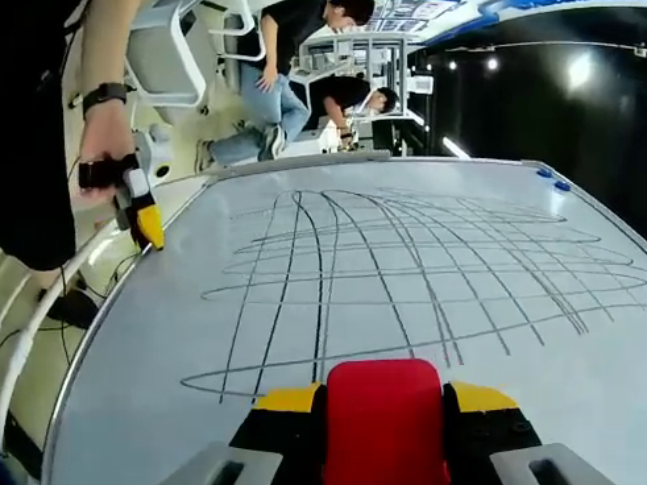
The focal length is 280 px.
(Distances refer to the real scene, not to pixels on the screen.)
spatial distance point <291, 265> to point <216, 293>: 65mm
point <402, 468> z-depth: 71mm
dist point <344, 469> to point <369, 73>: 4757mm
